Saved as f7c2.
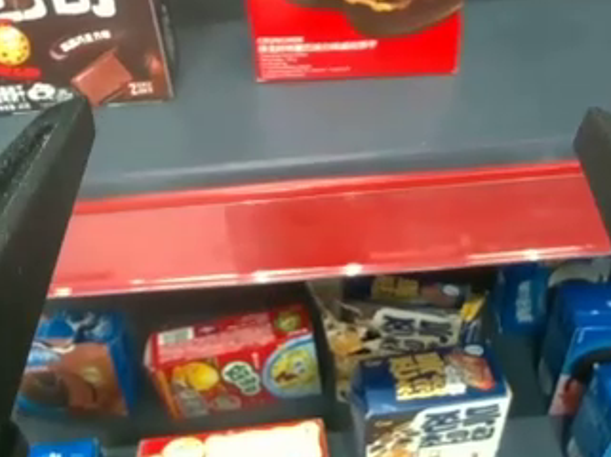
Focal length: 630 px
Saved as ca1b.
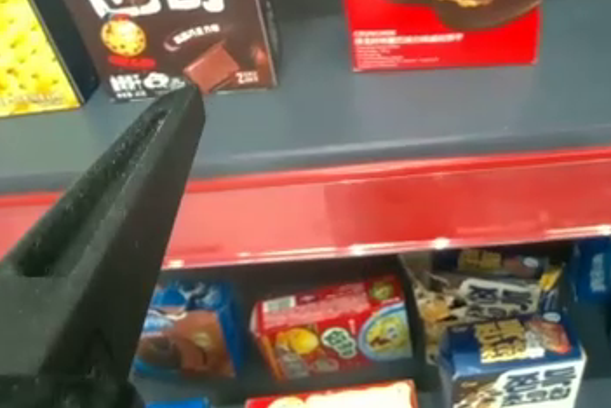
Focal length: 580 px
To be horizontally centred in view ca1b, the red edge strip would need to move left.
